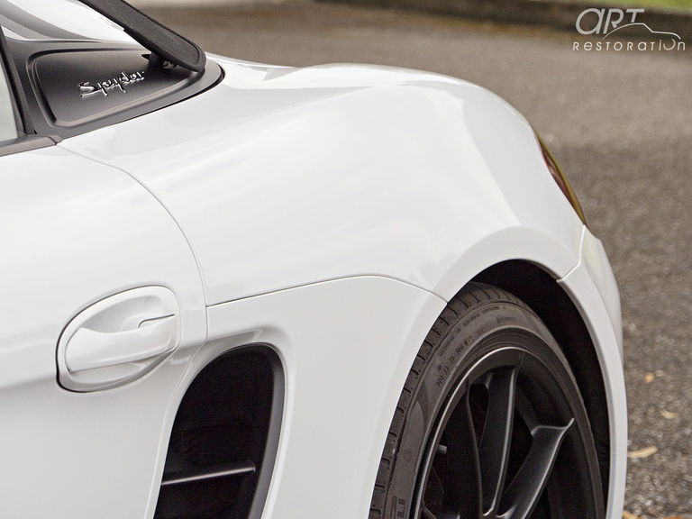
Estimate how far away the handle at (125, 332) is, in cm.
394.0
